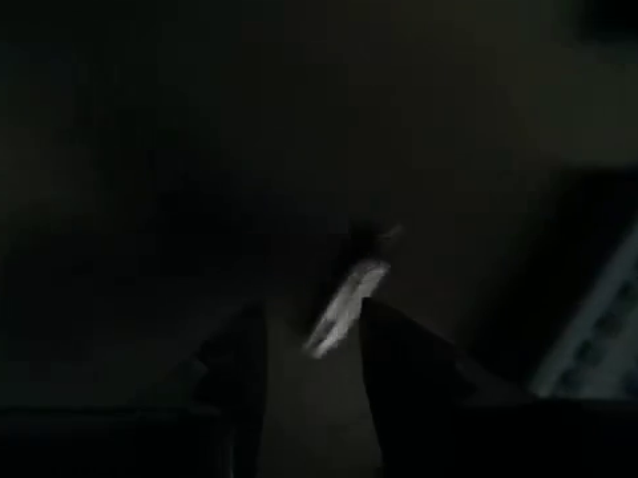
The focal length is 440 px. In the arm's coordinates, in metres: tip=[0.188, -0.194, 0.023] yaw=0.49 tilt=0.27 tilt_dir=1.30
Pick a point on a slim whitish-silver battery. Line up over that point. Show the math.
Slim whitish-silver battery: at (344, 304)
Spot straight below the gripper: (281, 284)
Gap right in the image ≈ 0.020 m
Gap up in the image ≈ -0.006 m
Image right, in the arm's axes = (cos(yaw), sin(yaw)) = (cos(0.49), sin(0.49)) = (0.882, 0.471)
Image up, in the arm's axes = (-sin(yaw), cos(yaw)) = (-0.471, 0.882)
Move = gap right × image right + gap up × image up = 0.020 × (0.882, 0.471) + (-0.006) × (-0.471, 0.882) = (0.020, 0.004) m
Target = tip + move = (0.188, -0.194) + (0.020, 0.004) = (0.208, -0.190) m
Distance to move = √(0.020² + 0.004²) = 0.02040 m
Lined up before the move (within 0.02 m)? 0.02040 ≥ 0.02, so no
